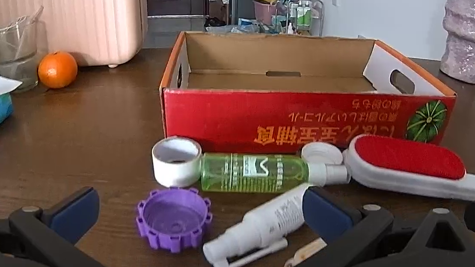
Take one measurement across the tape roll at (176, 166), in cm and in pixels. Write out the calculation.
Physical size ≈ 4.2 cm
Edge pixels: (152, 162), (201, 162)
Size in pixels = 201 − 152 = 49 px
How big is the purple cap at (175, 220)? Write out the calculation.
Physical size ≈ 5.4 cm
Edge pixels: (135, 219), (211, 222)
Size in pixels = √((211 − 135)² + (222 − 219)²) = 76 px
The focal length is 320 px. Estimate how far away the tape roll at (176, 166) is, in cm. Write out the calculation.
Depth = focal length × physical size ÷ size in pixels = 320 × 4.2 ÷ 49 = 27.4 cm
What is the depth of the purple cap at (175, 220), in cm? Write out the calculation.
Depth = focal length × physical size ÷ size in pixels = 320 × 5.4 ÷ 76 = 22.7 cm
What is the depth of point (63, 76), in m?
0.459
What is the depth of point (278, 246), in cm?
20.6
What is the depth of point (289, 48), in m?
0.491
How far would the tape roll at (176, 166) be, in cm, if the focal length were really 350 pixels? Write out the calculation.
Depth = focal length × physical size ÷ size in pixels = 350 × 4.2 ÷ 49 = 30.0 cm
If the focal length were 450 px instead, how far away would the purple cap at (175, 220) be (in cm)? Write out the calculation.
Depth = focal length × physical size ÷ size in pixels = 450 × 5.4 ÷ 76 = 32.0 cm
